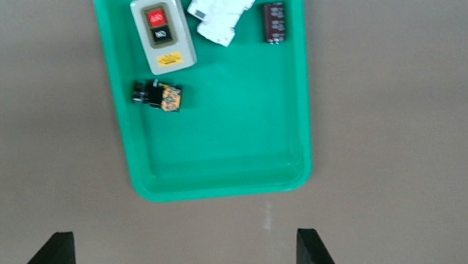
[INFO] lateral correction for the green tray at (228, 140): right
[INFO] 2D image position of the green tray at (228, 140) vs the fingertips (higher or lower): higher
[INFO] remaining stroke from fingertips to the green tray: 39.3 cm
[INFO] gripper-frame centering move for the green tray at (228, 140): right by 3.5 cm; down by 3.9 cm
